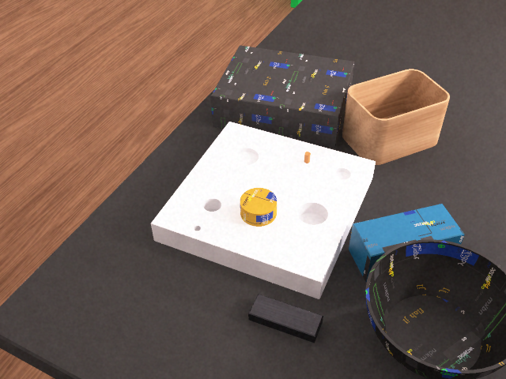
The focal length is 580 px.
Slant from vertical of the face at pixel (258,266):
0°
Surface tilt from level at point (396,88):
90°
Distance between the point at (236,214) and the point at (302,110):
16.3 centimeters
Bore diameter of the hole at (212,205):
1.9 centimeters
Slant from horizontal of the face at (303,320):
0°
